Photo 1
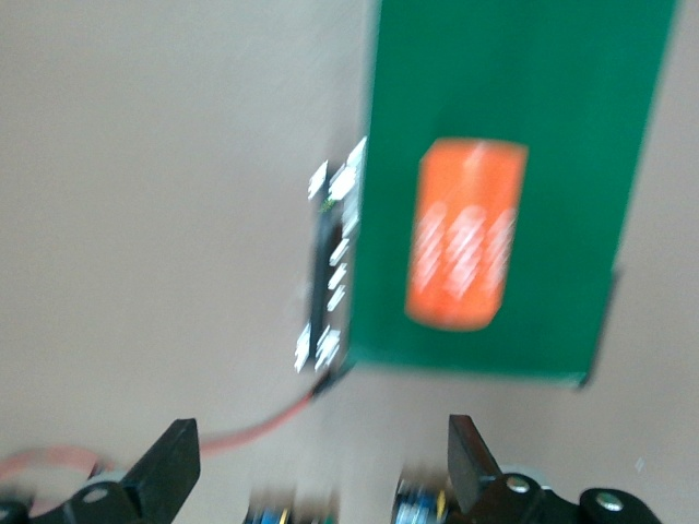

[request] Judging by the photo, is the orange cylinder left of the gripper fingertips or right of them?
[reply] right
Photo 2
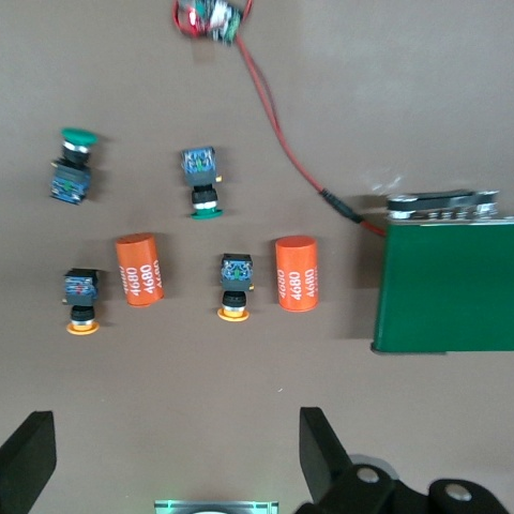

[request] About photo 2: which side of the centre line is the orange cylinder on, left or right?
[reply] left
